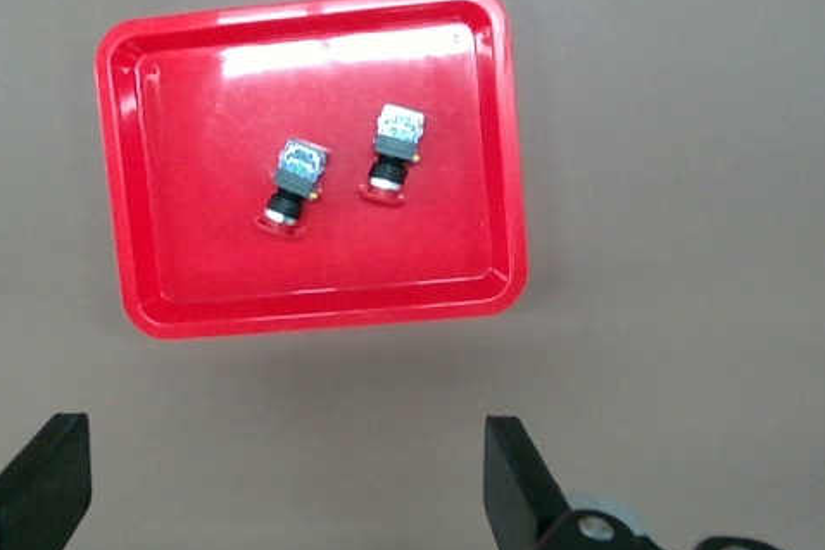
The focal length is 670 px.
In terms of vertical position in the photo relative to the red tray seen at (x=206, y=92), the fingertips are further down.
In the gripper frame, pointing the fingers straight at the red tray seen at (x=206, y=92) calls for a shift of 9.7 centimeters to the left and 9.9 centimeters up.
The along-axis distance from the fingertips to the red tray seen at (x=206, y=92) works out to 41.4 centimeters.
